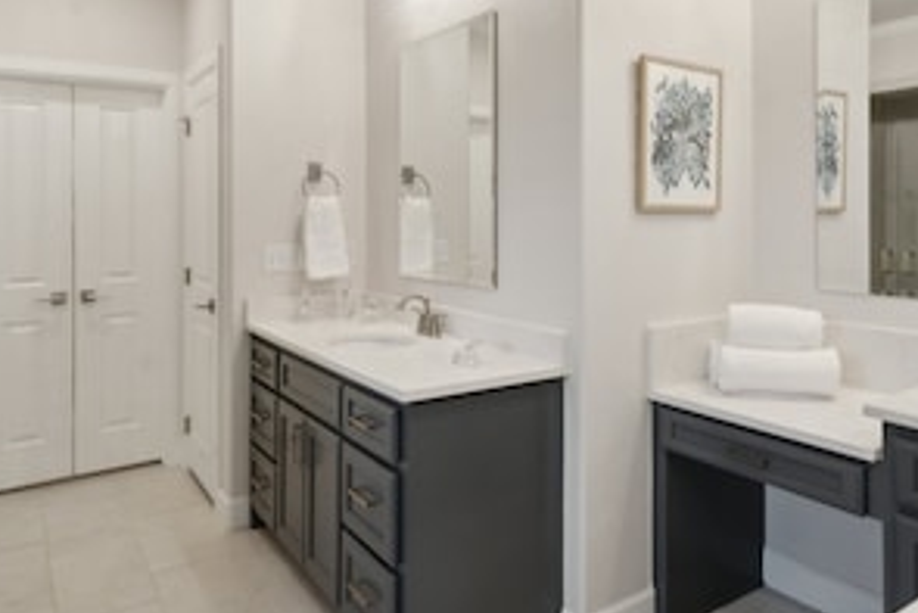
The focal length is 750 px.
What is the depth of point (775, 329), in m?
2.334
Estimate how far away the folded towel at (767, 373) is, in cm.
224.0
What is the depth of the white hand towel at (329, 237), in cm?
328.1
